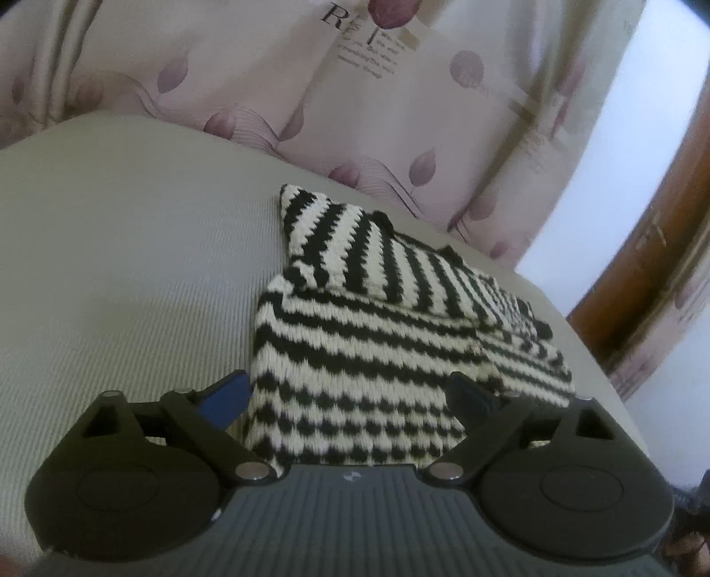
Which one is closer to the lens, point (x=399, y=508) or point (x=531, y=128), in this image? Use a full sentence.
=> Looking at point (x=399, y=508) and point (x=531, y=128), the camera sits closer to point (x=399, y=508).
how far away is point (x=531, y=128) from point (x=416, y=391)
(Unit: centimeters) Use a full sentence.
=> Point (x=416, y=391) and point (x=531, y=128) sit about 59.5 centimetres from each other.
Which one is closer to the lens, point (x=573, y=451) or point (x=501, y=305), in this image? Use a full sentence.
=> Comparing how far point (x=573, y=451) and point (x=501, y=305) are from the camera, the nearer is point (x=573, y=451).
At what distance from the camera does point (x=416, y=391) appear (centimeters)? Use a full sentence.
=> In this image, the depth of point (x=416, y=391) is roughly 24.3 centimetres.
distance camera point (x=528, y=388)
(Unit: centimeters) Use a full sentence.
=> Relative to the camera, point (x=528, y=388) sits at a depth of 34.0 centimetres.
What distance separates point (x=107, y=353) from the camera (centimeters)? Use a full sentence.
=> From the lens, point (x=107, y=353) is about 14.4 centimetres away.
